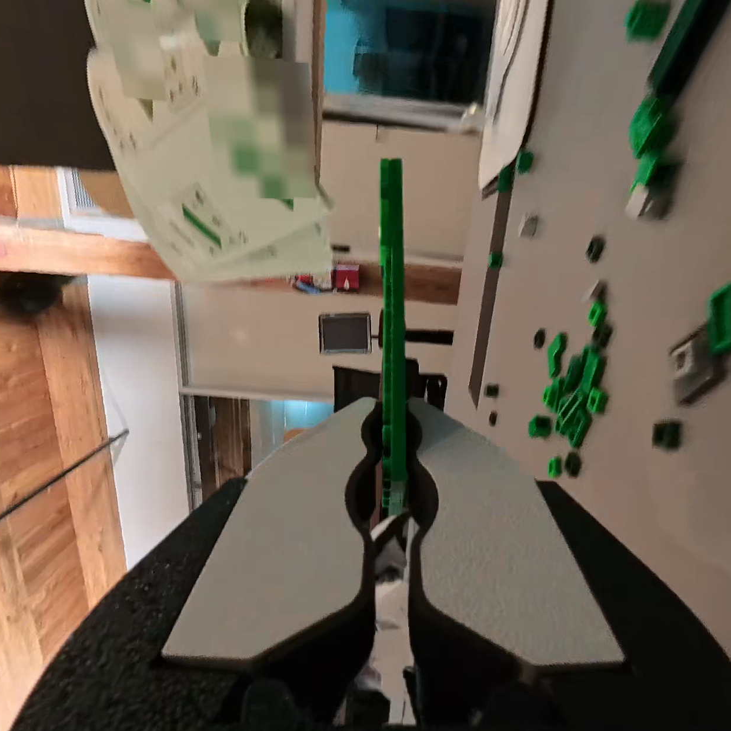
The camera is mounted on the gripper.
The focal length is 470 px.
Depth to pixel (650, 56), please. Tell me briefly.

183 mm, roughly.

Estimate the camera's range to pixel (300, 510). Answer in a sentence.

Pixel (300, 510) sits about 85 mm away.

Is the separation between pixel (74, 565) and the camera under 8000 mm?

yes

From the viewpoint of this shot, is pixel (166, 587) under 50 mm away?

no

